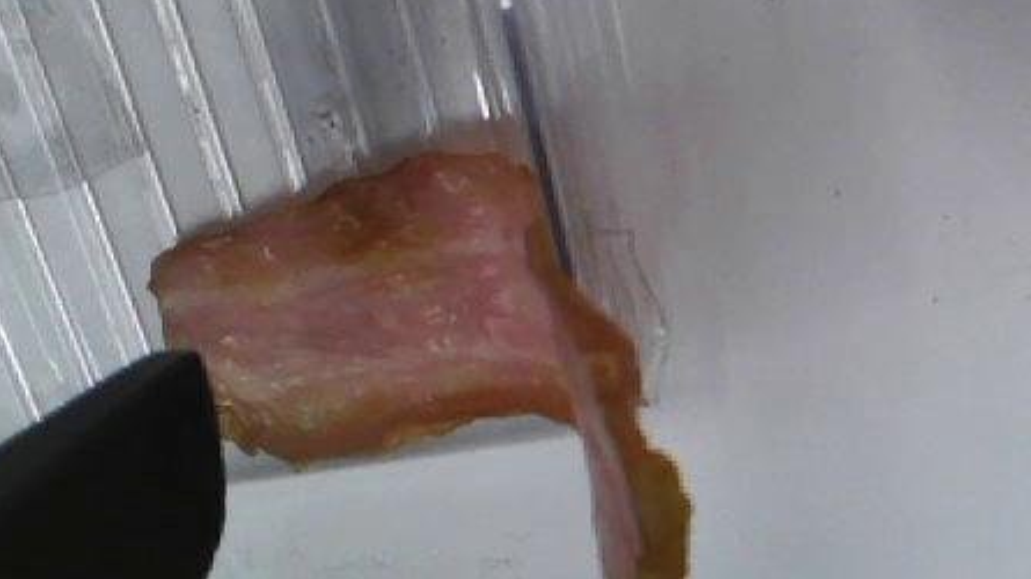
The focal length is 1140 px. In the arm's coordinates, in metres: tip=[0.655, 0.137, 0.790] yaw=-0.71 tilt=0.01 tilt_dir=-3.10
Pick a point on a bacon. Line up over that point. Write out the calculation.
Bacon: pixel (383, 313)
Spot straight below the gripper: (673, 425)
Error right in the picture: about -0.043 m
Error up in the picture: about -0.017 m, ignoring height (the point only appears above the landing spot because of the viewpoint)
Picture right, in the arm's axes = (cos(yaw), sin(yaw)) = (cos(-0.71), sin(-0.71)) = (0.758, -0.652)
Picture up, in the arm's axes = (-sin(yaw), cos(yaw)) = (0.652, 0.758)
Move = error right * picture right + error up * picture up = -0.043 * (0.758, -0.652) + (-0.017) * (0.652, 0.758) = (-0.044, 0.015) m
Goal = tip + move = (0.655, 0.137) + (-0.044, 0.015) = (0.611, 0.152) m
Length of the move = sqrt((-0.044)^2 + 0.015^2) = 0.046 m
Lined up before moving (within 0.02 m)? 0.046 >= 0.02, so no
